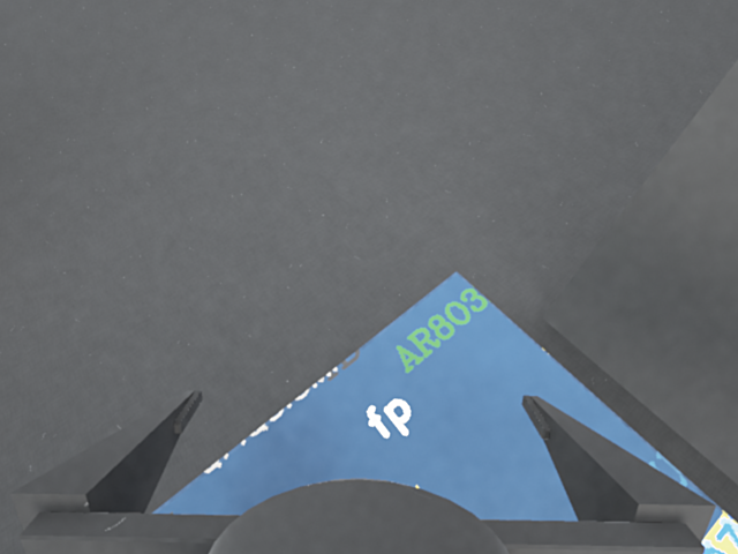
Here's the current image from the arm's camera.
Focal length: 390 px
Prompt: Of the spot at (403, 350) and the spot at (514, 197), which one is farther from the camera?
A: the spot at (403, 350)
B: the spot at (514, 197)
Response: B

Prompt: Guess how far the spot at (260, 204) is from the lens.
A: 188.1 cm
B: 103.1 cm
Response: B

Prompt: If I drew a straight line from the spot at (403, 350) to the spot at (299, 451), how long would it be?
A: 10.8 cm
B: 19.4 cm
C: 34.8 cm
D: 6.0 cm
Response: D

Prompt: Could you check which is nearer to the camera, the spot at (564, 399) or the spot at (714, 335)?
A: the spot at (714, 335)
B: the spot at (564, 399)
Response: B

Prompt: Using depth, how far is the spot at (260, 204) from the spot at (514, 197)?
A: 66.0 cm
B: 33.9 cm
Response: A

